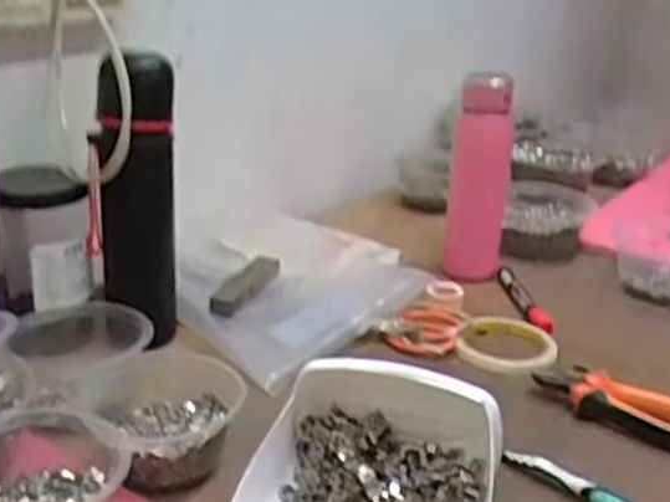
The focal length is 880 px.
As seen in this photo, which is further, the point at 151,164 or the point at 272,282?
the point at 272,282

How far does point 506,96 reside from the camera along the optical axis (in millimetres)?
930

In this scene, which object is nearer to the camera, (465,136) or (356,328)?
(356,328)

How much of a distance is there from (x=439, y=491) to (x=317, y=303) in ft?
1.06

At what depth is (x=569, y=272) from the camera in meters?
1.04

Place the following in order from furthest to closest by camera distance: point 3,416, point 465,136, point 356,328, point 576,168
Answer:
point 576,168
point 465,136
point 356,328
point 3,416

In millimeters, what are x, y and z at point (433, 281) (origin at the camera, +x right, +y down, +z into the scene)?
(100, 31, 897)

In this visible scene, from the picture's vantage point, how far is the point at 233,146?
40.97 inches

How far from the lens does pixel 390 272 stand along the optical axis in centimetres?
90.2

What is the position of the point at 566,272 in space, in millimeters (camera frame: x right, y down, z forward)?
(271, 25, 1031)

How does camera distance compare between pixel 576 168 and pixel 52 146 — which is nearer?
pixel 52 146

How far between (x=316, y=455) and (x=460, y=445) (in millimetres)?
103

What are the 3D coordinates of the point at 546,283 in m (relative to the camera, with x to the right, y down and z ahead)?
(0.246, 0.038, 1.024)

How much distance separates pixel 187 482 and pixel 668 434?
374 mm

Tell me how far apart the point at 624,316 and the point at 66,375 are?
589mm

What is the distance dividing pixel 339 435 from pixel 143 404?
0.16 m

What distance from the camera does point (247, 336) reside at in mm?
789

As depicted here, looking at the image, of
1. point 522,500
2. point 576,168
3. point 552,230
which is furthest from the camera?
point 576,168

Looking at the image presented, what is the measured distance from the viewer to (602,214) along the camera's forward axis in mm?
1083

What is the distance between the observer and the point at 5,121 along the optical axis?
774mm

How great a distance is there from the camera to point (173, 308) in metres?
0.81

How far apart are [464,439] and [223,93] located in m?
0.53

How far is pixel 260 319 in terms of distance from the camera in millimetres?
835
